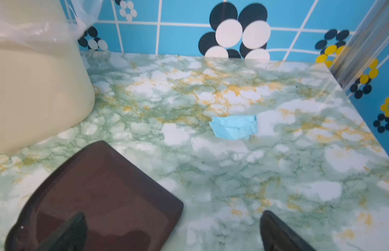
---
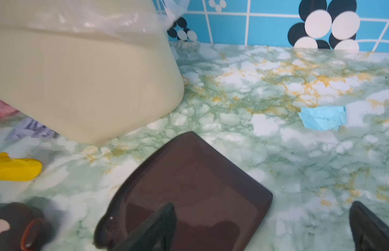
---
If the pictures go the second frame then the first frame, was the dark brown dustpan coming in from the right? yes
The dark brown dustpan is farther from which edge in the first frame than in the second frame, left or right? right
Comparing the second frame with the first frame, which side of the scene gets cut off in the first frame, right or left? left
